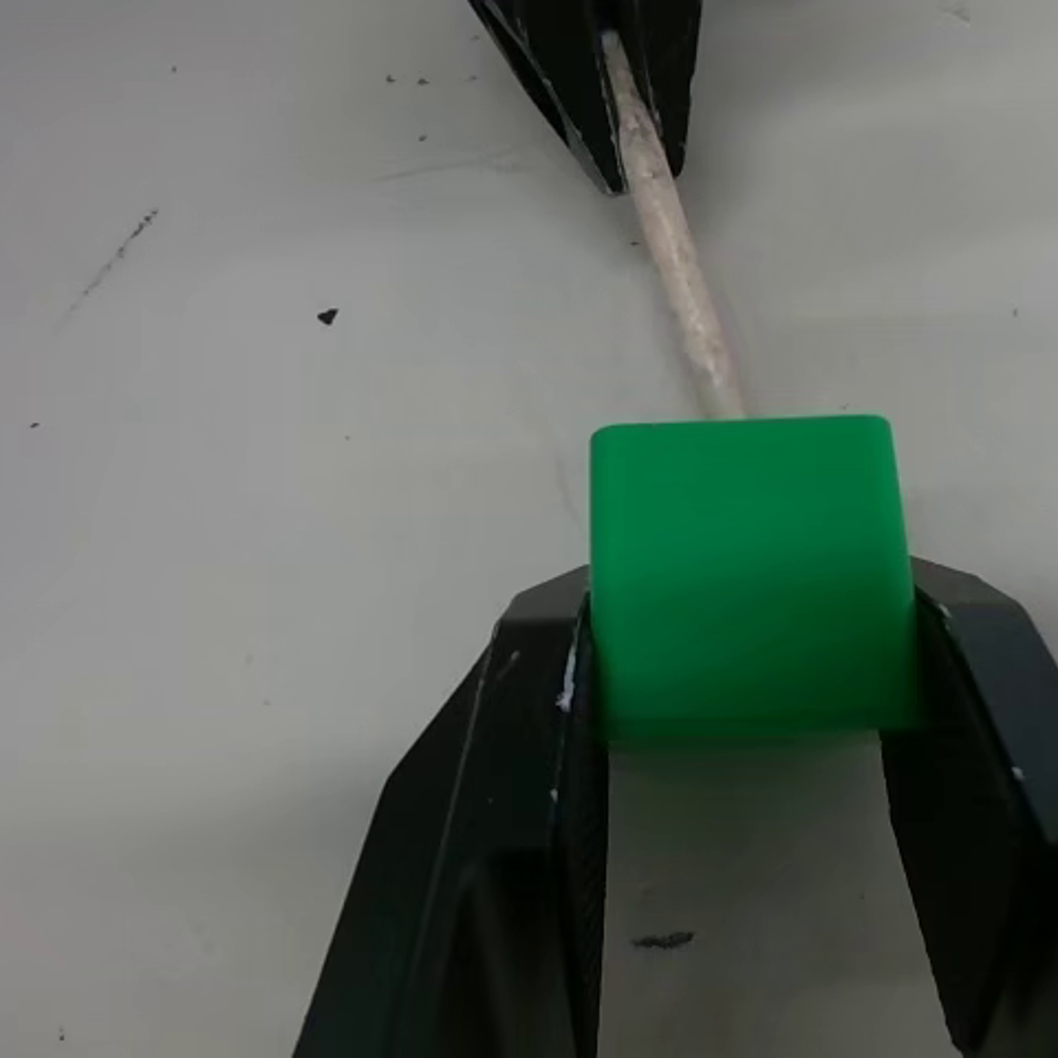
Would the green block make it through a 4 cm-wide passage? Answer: yes
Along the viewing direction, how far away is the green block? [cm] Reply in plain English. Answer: The depth is 7.4 cm.
